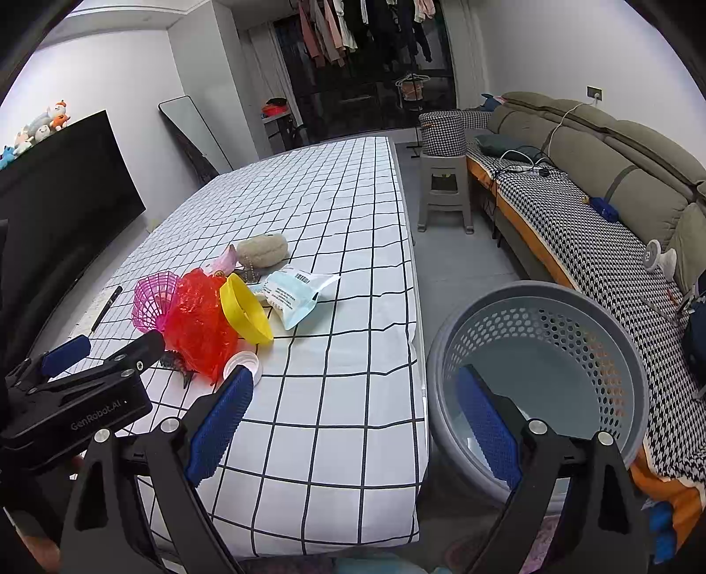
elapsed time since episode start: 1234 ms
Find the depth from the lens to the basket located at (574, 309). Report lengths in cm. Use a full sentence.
The basket located at (574, 309) is at a depth of 26.1 centimetres.
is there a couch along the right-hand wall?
Yes, there is.
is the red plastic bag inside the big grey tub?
No, it's on the table.
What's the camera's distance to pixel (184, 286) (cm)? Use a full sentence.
The z-distance from the camera to pixel (184, 286) is 22.4 centimetres.
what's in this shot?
A living room with a long table under a white grid-pattern cloth holding a red bag and other small items, a grey tub beside it, a couch on the right and black gripper arms in the foreground.
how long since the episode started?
1234 ms
